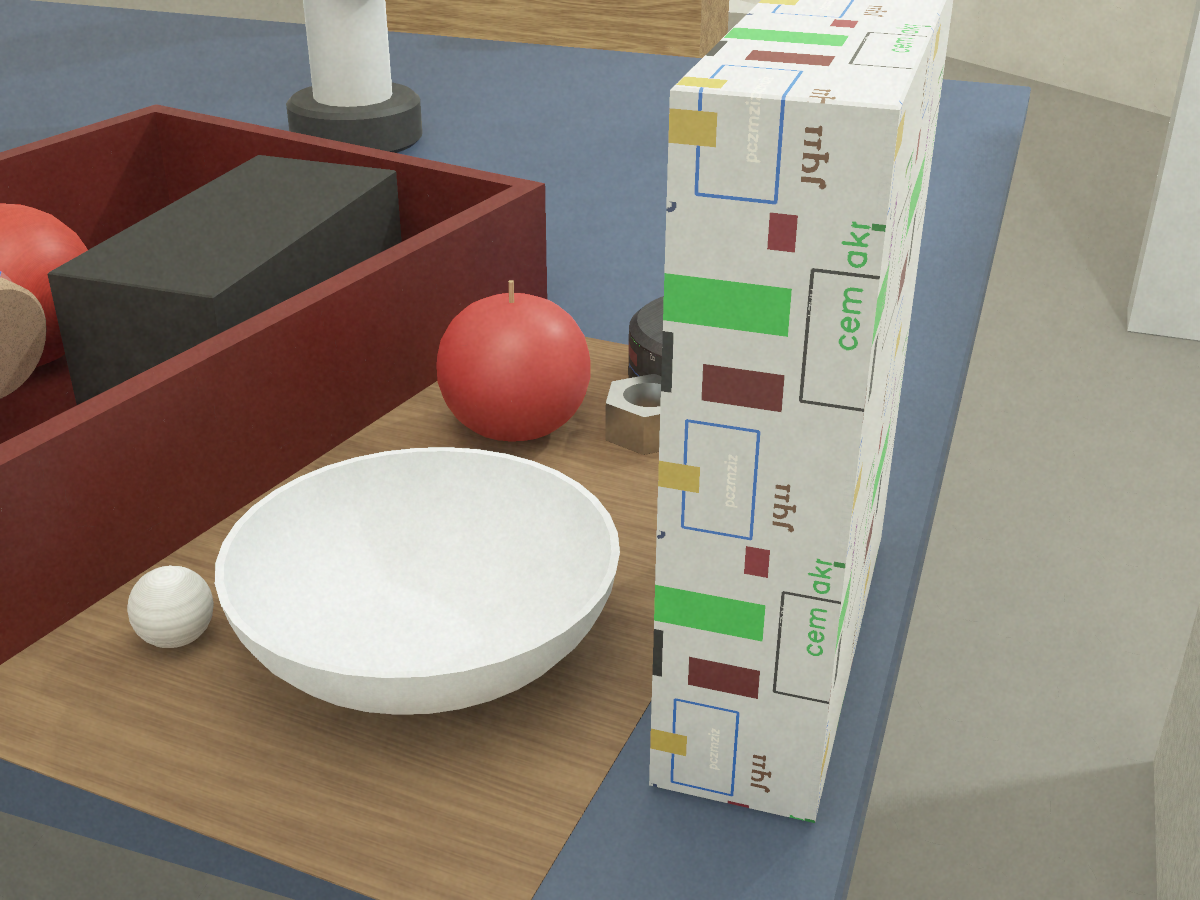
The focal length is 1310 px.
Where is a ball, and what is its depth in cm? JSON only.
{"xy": [170, 606], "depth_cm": 47.2}
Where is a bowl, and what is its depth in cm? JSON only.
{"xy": [418, 577], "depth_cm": 52.1}
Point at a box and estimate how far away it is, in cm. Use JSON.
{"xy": [782, 379], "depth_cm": 34.2}
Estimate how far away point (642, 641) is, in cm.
49.3
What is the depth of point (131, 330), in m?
0.606
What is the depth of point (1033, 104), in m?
3.835
